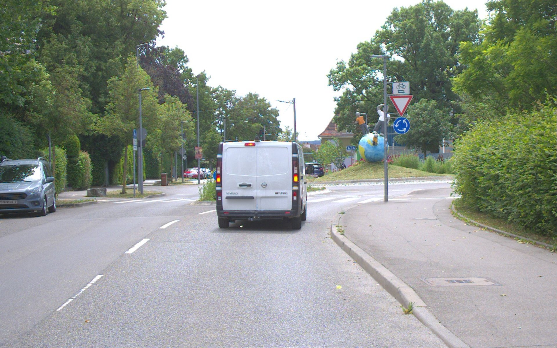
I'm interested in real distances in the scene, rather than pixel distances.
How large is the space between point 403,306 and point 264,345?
2.70 metres

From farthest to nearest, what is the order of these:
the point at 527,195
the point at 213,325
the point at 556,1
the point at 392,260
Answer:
1. the point at 556,1
2. the point at 527,195
3. the point at 392,260
4. the point at 213,325

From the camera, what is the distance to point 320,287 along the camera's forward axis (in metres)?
12.0

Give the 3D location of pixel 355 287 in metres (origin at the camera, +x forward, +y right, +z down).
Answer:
(11.98, 0.95, 1.40)

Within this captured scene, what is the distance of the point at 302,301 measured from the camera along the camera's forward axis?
35.4 ft

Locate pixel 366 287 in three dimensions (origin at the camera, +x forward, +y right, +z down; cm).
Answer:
(1205, 109, 141)

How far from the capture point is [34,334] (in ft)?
28.7

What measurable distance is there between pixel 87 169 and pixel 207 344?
167 feet

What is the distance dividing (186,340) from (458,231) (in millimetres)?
12065

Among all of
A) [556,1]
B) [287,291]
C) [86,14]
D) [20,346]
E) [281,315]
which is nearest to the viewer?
[20,346]

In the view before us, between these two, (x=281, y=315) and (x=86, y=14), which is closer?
(x=281, y=315)

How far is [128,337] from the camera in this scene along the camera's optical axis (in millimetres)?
8614

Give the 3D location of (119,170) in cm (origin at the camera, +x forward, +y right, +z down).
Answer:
(7415, -1176, -2)

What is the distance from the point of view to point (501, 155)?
69.0 ft

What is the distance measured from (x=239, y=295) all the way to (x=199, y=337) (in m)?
2.61

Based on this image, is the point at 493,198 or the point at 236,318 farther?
the point at 493,198

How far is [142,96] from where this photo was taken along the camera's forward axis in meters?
49.8

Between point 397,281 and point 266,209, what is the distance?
9400mm

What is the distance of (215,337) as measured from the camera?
8683 millimetres

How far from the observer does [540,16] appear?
2505 cm

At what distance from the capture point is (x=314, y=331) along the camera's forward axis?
8.94 meters

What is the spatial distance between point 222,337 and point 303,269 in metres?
5.34

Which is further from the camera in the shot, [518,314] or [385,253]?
[385,253]
